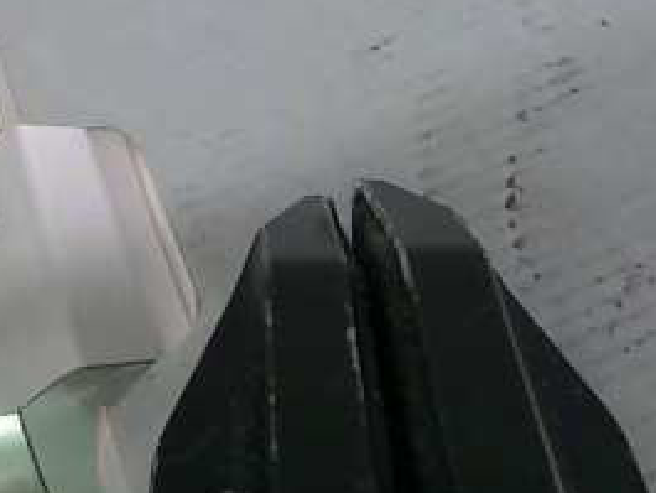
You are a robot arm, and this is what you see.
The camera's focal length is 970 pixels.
16 cm: is the spot at (389, 21) farther than that from the camera? Yes or no?
No
20 cm: is the spot at (493, 184) farther than that from the camera? Yes or no?
No
8 cm: is the spot at (446, 427) farther than that from the camera? Yes or no?
No
5 cm: is the spot at (194, 288) farther than that from the camera? Yes or no?
Yes
